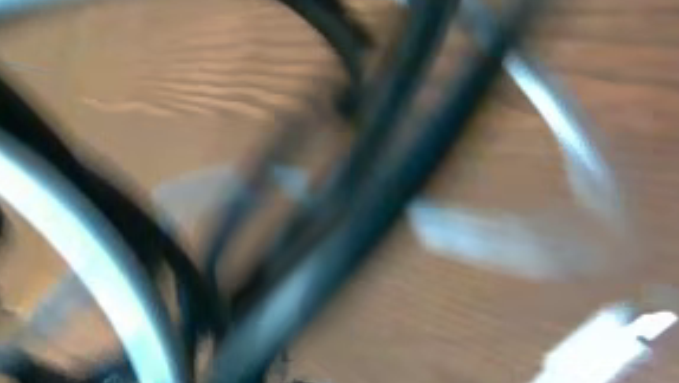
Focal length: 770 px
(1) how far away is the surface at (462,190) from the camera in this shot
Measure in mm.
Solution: 367 mm
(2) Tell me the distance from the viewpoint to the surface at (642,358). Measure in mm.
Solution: 288 mm
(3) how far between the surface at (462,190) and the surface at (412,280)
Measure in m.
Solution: 0.050 m
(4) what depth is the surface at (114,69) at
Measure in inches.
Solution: 30.9 in
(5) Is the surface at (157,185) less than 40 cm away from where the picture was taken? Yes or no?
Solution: No
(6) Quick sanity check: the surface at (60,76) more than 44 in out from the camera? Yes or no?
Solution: No
